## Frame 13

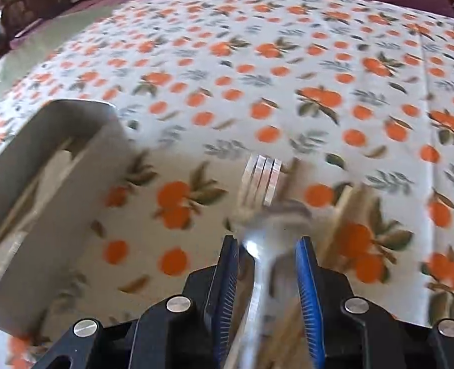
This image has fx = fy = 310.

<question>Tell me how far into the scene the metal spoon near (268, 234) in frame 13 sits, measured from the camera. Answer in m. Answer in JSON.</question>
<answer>{"result_m": 0.186}</answer>
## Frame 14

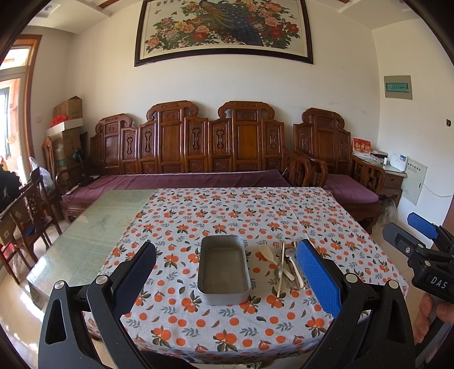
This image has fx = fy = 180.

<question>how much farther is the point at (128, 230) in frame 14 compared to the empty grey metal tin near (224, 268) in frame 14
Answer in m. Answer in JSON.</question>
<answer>{"result_m": 0.147}</answer>
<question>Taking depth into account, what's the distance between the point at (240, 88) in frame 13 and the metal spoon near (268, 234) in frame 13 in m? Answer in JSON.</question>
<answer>{"result_m": 0.190}</answer>
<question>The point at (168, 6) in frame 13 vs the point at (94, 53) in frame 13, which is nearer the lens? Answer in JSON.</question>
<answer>{"result": "point at (94, 53) in frame 13"}</answer>
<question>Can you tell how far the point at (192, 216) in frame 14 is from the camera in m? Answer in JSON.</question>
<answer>{"result_m": 0.710}</answer>
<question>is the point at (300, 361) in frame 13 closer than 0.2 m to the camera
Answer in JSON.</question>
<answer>{"result": true}</answer>
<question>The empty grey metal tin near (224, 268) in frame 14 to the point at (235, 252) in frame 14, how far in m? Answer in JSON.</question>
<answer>{"result_m": 0.073}</answer>
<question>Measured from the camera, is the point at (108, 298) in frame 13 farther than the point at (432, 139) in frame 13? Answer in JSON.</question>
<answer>{"result": false}</answer>
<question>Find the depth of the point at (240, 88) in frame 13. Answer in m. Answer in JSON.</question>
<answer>{"result_m": 0.320}</answer>
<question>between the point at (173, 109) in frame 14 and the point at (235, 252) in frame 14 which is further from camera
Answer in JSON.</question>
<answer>{"result": "point at (173, 109) in frame 14"}</answer>
